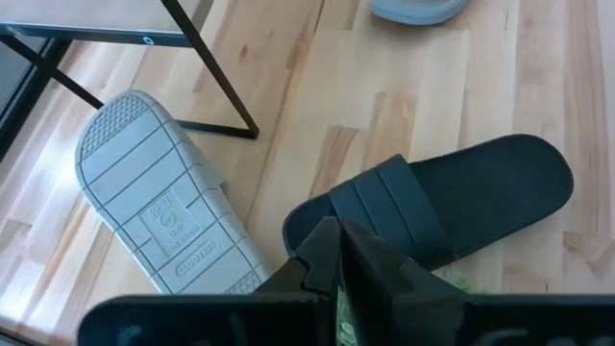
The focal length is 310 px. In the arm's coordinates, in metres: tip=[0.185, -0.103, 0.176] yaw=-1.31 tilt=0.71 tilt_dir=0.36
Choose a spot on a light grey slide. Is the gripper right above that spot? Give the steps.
Light grey slide: at (150, 182)
Going straight down, the gripper lands at: (340, 269)
Offset right in the image: about -0.162 m
Offset up in the image: about 0.069 m
Image right, in the arm's axes = (cos(yaw), sin(yaw)) = (cos(-1.31), sin(-1.31)) = (0.258, -0.966)
Image up, in the arm's axes = (-sin(yaw), cos(yaw)) = (0.966, 0.258)
Move = offset right * image right + offset up * image up = -0.162 * (0.258, -0.966) + 0.069 * (0.966, 0.258) = (0.025, 0.174) m
New position = tip + move = (0.185, -0.103) + (0.025, 0.174) = (0.210, 0.071) m
Length of the move = sqrt(0.025^2 + 0.174^2) = 0.176 m
Lined up (within 0.02 m)? 0.176 >= 0.02, so no
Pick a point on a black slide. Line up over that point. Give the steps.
Black slide: at (445, 203)
Going straight down, the gripper lands at: (340, 269)
Offset right in the image: about 0.089 m
Offset up in the image: about 0.049 m
Image right, in the arm's axes = (cos(yaw), sin(yaw)) = (cos(-1.31), sin(-1.31)) = (0.258, -0.966)
Image up, in the arm's axes = (-sin(yaw), cos(yaw)) = (0.966, 0.258)
Move = offset right * image right + offset up * image up = 0.089 * (0.258, -0.966) + 0.049 * (0.966, 0.258) = (0.070, -0.073) m
New position = tip + move = (0.185, -0.103) + (0.070, -0.073) = (0.255, -0.176) m
Length of the move = sqrt(0.070^2 + (-0.073)^2) = 0.101 m
Lined up already (within 0.02 m)? 0.101 >= 0.02, so no
